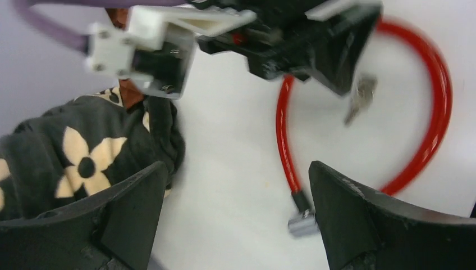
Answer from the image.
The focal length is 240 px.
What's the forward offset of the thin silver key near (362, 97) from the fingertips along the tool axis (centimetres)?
11 cm.
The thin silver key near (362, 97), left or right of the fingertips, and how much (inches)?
Right: 5 in.
